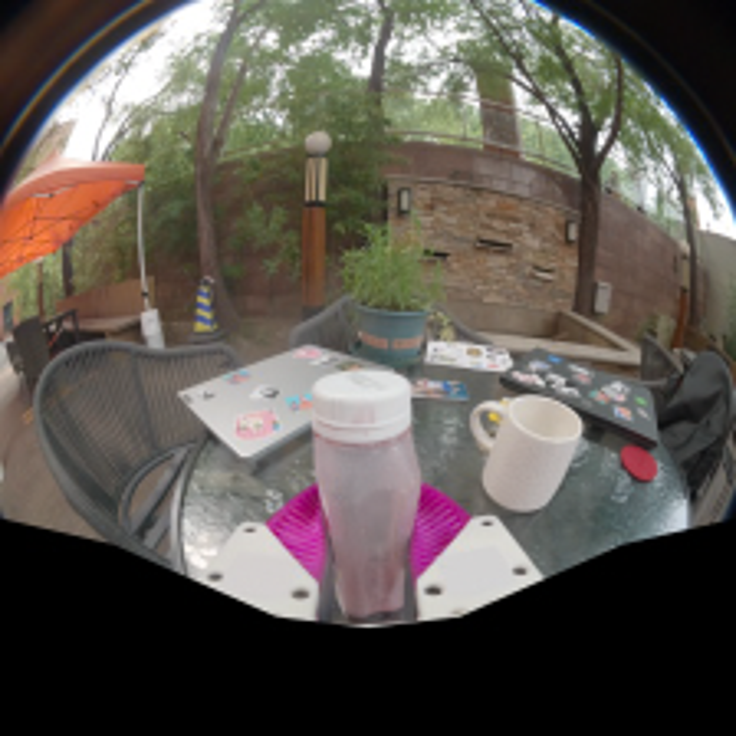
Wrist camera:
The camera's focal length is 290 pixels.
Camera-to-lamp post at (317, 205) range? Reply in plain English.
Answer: I'd estimate 2.14 metres.
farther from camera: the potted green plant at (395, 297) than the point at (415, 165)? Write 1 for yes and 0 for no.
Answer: 0
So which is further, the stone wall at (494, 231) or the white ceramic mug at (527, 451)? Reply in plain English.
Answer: The stone wall is the more distant one.
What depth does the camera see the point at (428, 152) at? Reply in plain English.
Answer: Somewhere near 2.58 metres.
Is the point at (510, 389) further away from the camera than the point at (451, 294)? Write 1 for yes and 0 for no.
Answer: 0
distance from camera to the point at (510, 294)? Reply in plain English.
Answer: Close to 3.08 metres.
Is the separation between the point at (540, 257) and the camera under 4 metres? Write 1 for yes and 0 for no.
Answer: 1
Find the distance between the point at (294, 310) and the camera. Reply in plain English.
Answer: Close to 3.05 metres.
